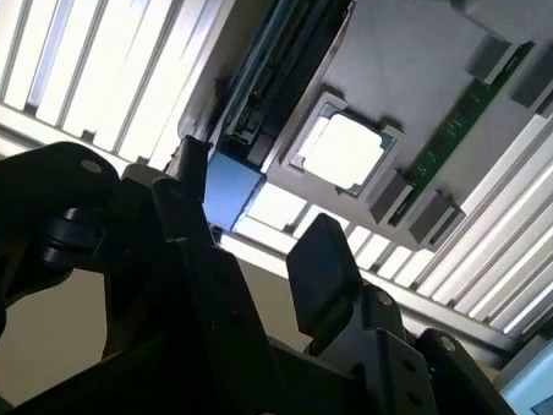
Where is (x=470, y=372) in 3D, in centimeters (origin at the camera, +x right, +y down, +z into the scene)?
(4.2, 3.6, 10.8)

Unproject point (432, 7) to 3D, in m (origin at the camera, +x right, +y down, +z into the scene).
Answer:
(0.089, -0.115, 0.289)

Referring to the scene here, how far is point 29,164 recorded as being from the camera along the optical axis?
94 millimetres

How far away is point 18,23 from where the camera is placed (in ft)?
0.932

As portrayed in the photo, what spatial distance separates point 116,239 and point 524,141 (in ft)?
1.042

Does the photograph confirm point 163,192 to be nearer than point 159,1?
Yes

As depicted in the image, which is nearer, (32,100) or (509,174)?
(32,100)

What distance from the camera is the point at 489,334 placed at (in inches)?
16.84

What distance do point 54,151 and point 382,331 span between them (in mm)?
80

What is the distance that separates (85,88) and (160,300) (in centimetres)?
25.6

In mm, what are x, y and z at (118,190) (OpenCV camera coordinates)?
(-36, -4, 107)

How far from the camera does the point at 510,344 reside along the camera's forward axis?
0.435 metres

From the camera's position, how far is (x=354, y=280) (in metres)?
0.126

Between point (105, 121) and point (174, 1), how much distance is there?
0.089 m

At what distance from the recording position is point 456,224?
338mm

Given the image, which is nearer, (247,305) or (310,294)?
(247,305)

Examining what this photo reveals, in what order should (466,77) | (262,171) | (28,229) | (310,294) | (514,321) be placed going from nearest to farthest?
1. (28,229)
2. (310,294)
3. (262,171)
4. (466,77)
5. (514,321)

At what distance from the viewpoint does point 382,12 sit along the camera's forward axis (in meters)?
0.288

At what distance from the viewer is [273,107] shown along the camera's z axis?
0.526 feet

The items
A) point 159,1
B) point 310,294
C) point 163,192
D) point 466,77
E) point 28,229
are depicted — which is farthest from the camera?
point 466,77

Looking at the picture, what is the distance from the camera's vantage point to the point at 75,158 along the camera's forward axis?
0.103 m

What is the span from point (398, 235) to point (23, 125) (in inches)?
10.78

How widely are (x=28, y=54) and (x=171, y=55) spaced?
90 mm
